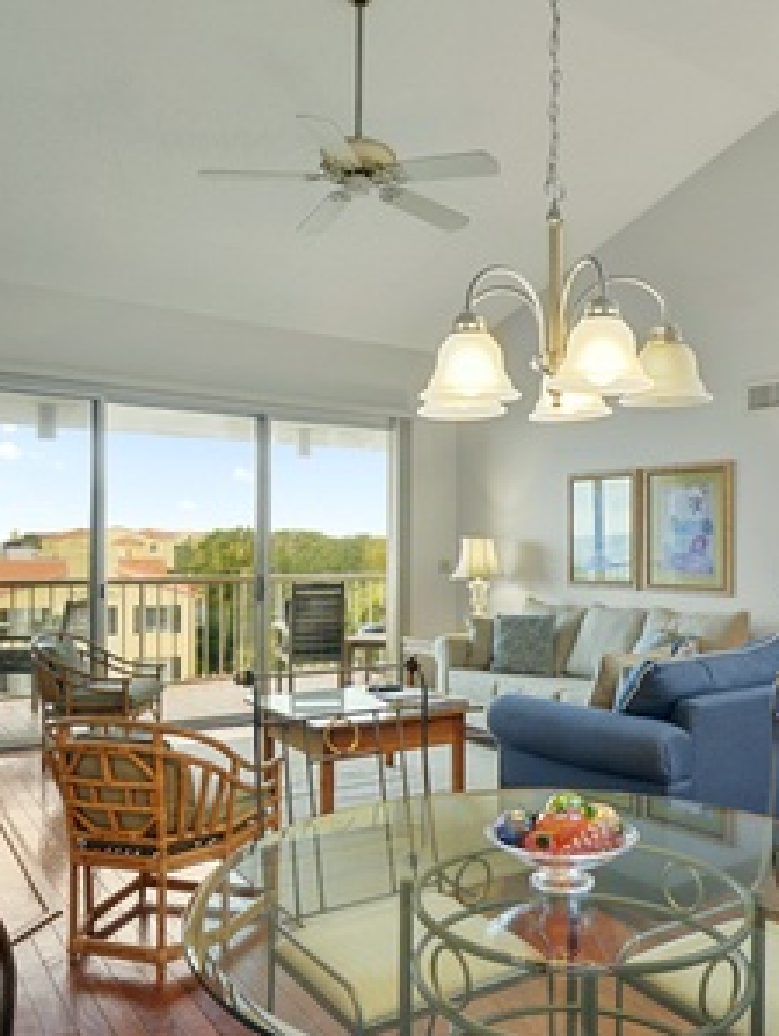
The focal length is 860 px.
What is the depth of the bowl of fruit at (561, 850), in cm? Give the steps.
Opposite edges: (507, 809), (590, 890)
True size ≈ 25.3 cm
Size in pixels = √((590 - 507)² + (890 - 809)²) = 116 px
Depth = focal length · true size / size in pixels = 860 · 25.3 / 116 = 187.6 cm
